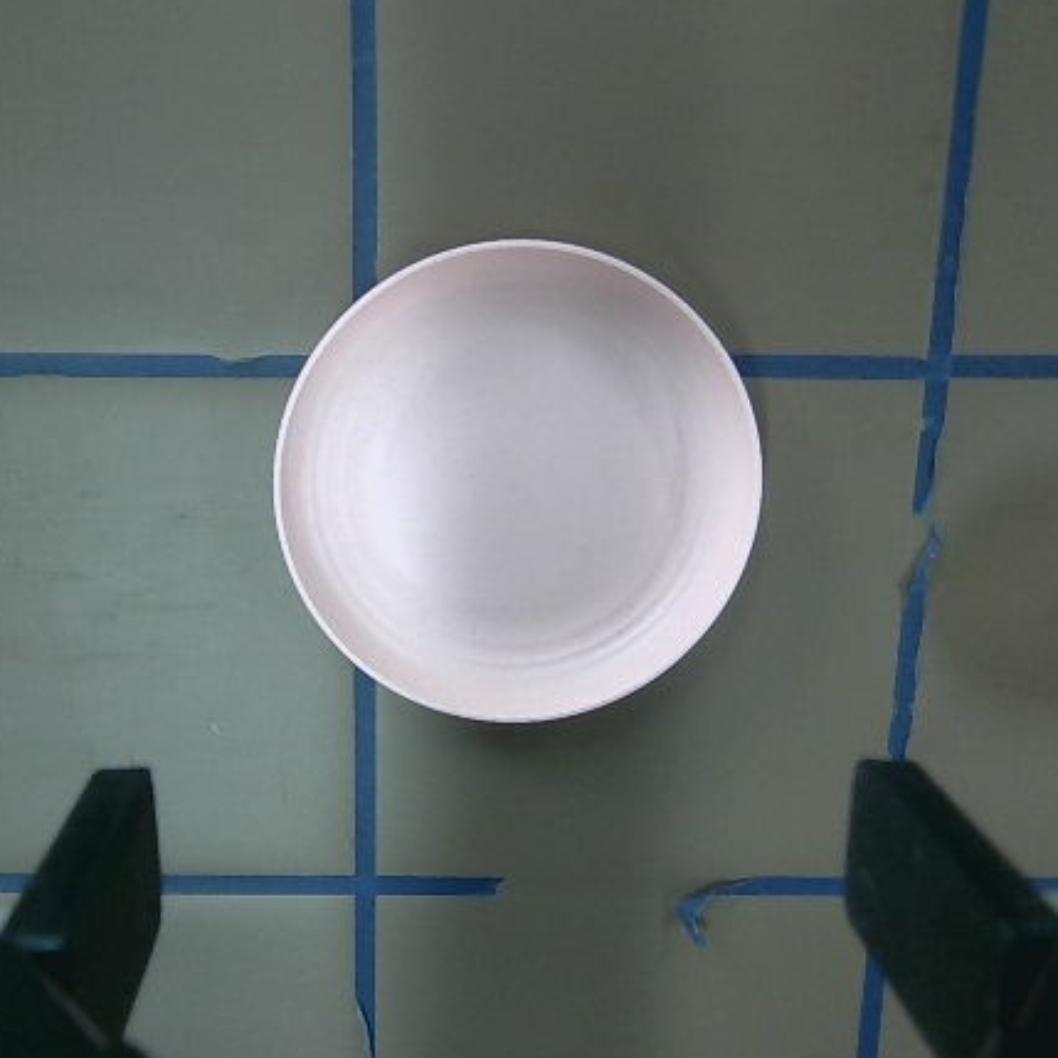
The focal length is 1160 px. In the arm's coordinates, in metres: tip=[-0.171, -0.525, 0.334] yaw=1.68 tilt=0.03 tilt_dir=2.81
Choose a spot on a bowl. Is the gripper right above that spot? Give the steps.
Bowl: at (521, 474)
Spot straight below the gripper: (452, 466)
Offset right in the picture ~ 0.029 m
Offset up in the picture ~ -0.004 m
Picture right, in the arm's axes = (cos(yaw), sin(yaw)) = (cos(1.68), sin(1.68)) = (-0.109, 0.994)
Picture up, in the arm's axes = (-sin(yaw), cos(yaw)) = (-0.994, -0.109)
Move = offset right * picture right + offset up * picture up = 0.029 * (-0.109, 0.994) + (-0.004) * (-0.994, -0.109) = (0.001, 0.029) m
New position = tip + move = (-0.171, -0.525) + (0.001, 0.029) = (-0.170, -0.496) m
Length of the move = sqrt(0.001**2 + 0.029**2) = 0.029 m
Lined up (within 0.02 m)? 0.029 >= 0.02, so no
